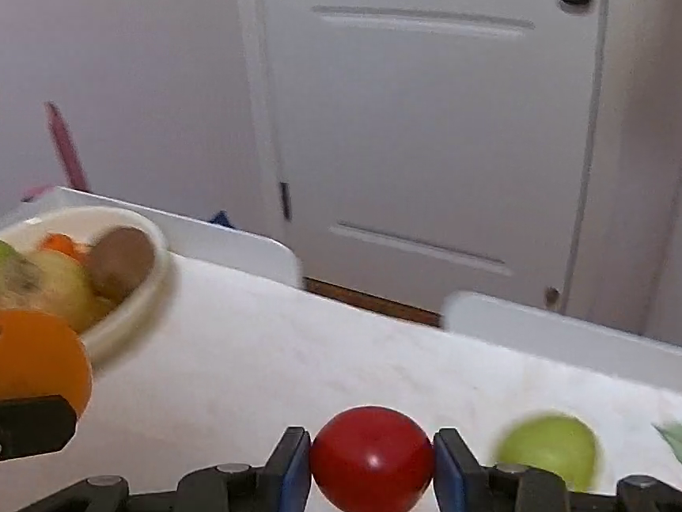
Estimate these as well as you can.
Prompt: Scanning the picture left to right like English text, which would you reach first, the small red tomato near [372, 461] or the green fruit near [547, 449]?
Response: The small red tomato.

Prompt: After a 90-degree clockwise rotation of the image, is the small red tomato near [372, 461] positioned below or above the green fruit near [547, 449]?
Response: Above.

